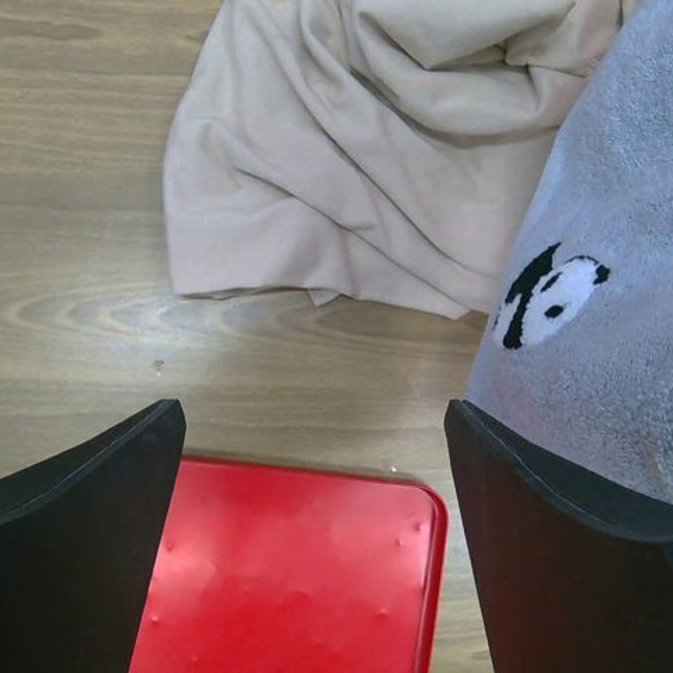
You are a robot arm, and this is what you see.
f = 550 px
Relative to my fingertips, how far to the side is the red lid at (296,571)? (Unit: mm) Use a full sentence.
With respect to the gripper tips, the lateral displacement of the red lid at (296,571) is 17 mm left.
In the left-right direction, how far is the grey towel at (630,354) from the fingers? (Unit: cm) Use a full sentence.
Laterally, the grey towel at (630,354) lies away from the gripper tips by 8.3 cm right.
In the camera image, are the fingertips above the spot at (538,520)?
Yes.
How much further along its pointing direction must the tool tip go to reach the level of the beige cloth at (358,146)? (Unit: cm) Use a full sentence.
Moving straight along its axis, the tool tip reaches the level of the beige cloth at (358,146) after 20.1 cm.
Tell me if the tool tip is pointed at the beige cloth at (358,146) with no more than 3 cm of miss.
No
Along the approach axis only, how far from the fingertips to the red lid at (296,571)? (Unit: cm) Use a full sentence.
The remaining forward travel before the fingers are even with the red lid at (296,571) is 2.5 cm.
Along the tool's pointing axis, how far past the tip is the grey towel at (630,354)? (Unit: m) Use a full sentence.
The forward distance from the fingertips along the approach axis to the grey towel at (630,354) is 0.007 m.
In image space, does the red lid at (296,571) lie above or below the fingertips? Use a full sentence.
The red lid at (296,571) appears below the fingertips in the shot.
